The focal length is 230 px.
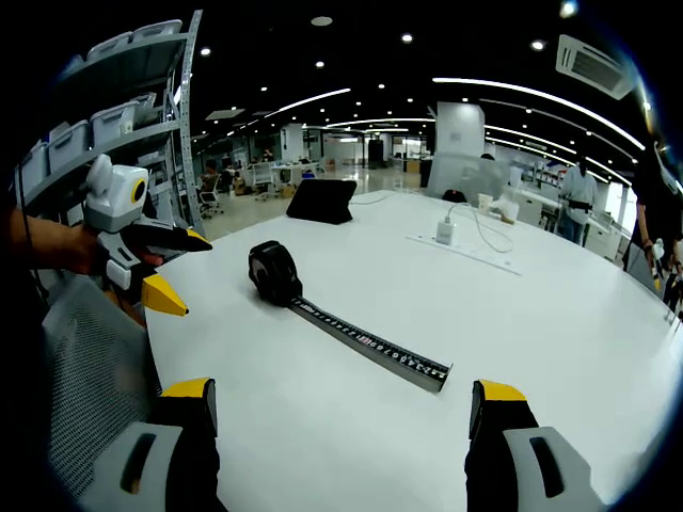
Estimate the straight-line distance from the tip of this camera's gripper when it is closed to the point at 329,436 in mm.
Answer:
92

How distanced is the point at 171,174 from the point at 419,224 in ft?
5.171

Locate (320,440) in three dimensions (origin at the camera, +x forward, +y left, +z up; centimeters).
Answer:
(15.7, 2.1, -14.7)

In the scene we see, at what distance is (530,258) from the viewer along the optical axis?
449 mm

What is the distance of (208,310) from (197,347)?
81 millimetres

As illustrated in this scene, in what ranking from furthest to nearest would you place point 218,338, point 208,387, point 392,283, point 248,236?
point 248,236 > point 392,283 > point 218,338 > point 208,387

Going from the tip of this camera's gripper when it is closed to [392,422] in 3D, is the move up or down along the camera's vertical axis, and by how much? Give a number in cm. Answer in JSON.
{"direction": "down", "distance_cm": 7.6}

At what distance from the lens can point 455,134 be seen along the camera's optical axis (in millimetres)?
3984

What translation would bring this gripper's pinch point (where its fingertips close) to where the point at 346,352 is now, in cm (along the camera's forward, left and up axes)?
(12.4, 0.2, -3.1)

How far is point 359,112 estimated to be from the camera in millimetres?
4768

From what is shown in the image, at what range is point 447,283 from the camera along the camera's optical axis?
367mm

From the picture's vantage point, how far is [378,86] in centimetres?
359.1

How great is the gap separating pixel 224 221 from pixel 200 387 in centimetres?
377.4

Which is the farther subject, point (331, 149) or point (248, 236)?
point (331, 149)

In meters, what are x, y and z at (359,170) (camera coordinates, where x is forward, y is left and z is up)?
(4.962, -0.343, 2.409)

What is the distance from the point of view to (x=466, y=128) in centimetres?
377.0

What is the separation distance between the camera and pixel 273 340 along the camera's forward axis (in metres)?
0.265

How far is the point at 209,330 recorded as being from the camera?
0.277 metres

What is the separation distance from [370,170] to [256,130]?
10.548ft

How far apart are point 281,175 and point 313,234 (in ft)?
16.167

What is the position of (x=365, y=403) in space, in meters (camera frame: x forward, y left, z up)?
(0.190, -0.020, -0.126)

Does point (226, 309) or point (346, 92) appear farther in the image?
point (346, 92)

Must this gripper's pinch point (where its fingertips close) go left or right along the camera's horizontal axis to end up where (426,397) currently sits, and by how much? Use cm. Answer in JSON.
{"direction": "right", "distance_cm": 7.7}

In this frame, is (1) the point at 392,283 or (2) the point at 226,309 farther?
(1) the point at 392,283

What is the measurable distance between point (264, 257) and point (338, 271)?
150 mm

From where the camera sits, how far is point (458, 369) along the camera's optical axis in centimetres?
21.4

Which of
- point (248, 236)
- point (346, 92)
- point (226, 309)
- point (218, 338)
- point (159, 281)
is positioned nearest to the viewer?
point (159, 281)
